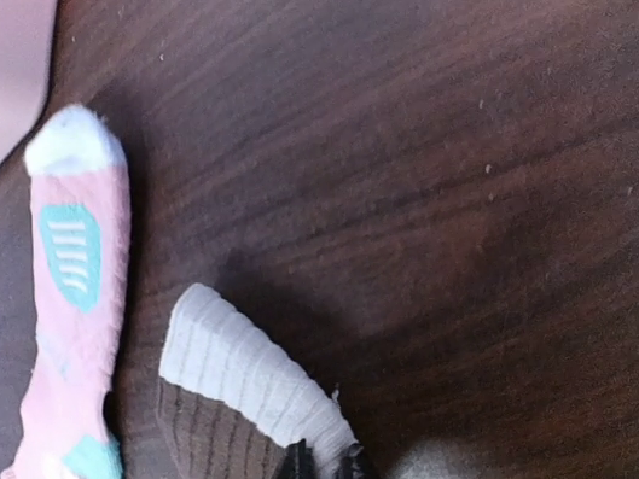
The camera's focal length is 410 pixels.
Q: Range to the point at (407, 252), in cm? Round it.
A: Roughly 10 cm
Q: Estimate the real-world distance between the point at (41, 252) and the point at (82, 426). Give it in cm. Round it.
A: Roughly 9 cm
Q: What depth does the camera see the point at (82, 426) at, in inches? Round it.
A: Roughly 6 in
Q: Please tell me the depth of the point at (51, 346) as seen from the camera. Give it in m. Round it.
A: Roughly 0.18 m
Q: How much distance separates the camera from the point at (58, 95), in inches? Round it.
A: Roughly 8 in
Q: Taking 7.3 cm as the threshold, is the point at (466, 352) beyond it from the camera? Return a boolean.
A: True
